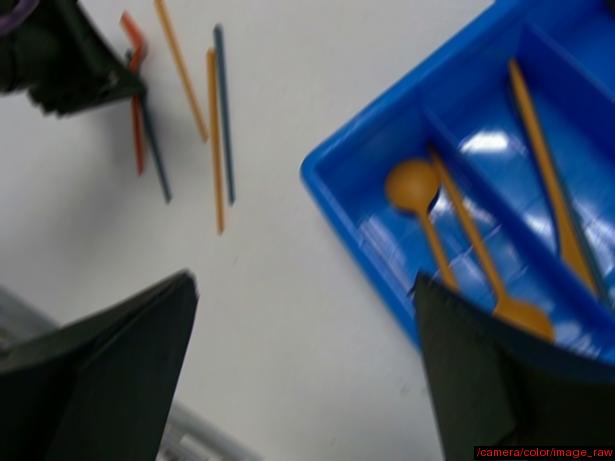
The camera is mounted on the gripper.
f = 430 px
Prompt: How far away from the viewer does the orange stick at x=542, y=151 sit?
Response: 28.3 centimetres.

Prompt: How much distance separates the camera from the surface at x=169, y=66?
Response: 45.6 centimetres.

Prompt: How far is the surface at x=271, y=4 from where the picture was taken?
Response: 42.1 centimetres.

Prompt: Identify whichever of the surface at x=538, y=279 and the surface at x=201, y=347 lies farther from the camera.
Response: The surface at x=201, y=347.

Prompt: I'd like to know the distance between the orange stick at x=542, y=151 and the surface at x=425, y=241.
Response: 10.0 centimetres.

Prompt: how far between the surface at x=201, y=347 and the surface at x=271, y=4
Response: 33.2 centimetres.

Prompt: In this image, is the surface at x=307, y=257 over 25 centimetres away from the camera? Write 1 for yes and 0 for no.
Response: 1

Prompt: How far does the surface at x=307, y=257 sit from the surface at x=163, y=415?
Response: 24.4 centimetres.

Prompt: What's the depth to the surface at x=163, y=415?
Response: 11.9 centimetres.

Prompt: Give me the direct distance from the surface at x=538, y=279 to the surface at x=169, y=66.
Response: 40.4 centimetres.

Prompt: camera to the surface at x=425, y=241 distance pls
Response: 32.0 centimetres.

